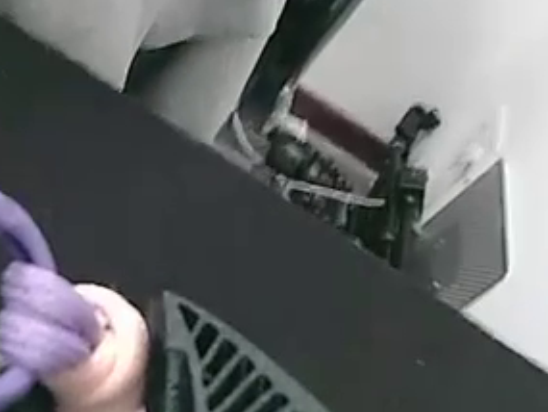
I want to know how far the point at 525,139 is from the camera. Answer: 1.3 m, roughly.
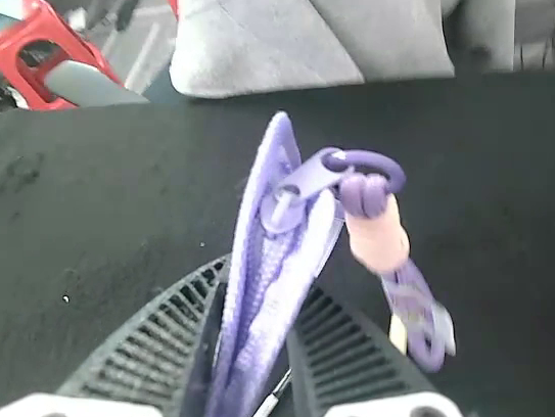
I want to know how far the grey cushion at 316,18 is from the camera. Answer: 0.4 m, roughly.
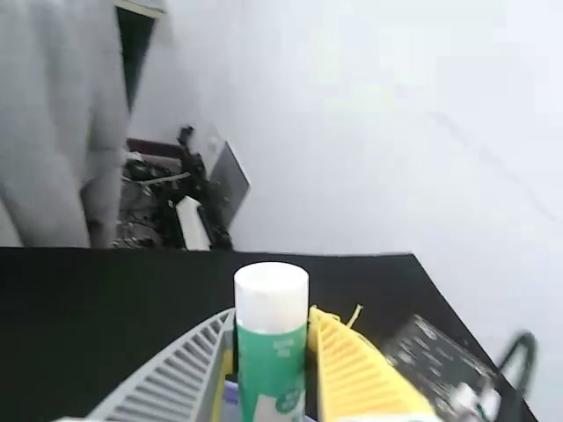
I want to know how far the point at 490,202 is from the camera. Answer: 0.6 m, roughly.
